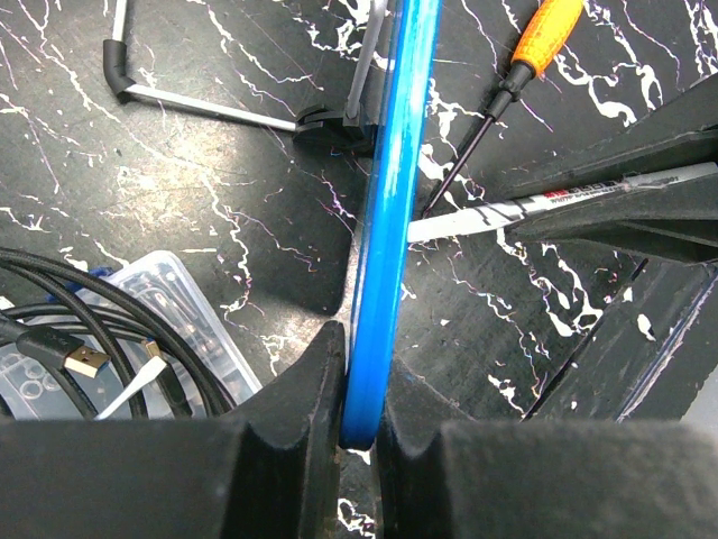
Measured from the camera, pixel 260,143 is 0.278 meters away.
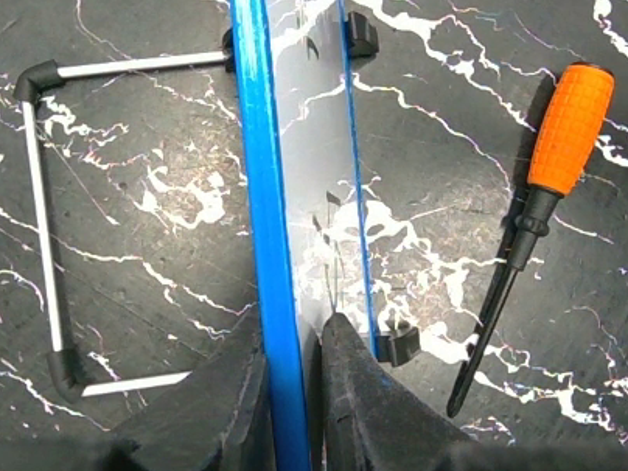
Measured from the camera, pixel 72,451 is 0.035 meters away.
